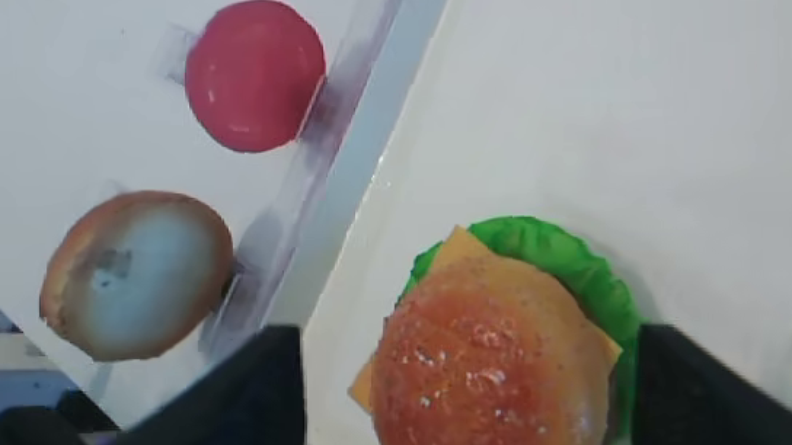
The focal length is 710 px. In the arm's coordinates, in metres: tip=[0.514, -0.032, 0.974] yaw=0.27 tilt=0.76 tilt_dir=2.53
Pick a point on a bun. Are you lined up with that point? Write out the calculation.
Bun: pixel (137, 272)
Spot straight below the gripper: (714, 365)
Error right in the picture ≈ -0.264 m
Error up in the picture ≈ 0.044 m
Picture right, in the arm's axes = (cos(yaw), sin(yaw)) = (cos(0.27), sin(0.27)) = (0.964, 0.267)
Picture up, in the arm's axes = (-sin(yaw), cos(yaw)) = (-0.267, 0.964)
Move = error right * picture right + error up * picture up = -0.264 * (0.964, 0.267) + 0.044 * (-0.267, 0.964) = (-0.266, -0.028) m
New position = tip + move = (0.514, -0.032) + (-0.266, -0.028) = (0.248, -0.060) m
Length of the move = sqrt((-0.266)^2 + (-0.028)^2) = 0.267 m
Lined up (within 0.02 m)? 0.267 >= 0.02, so no
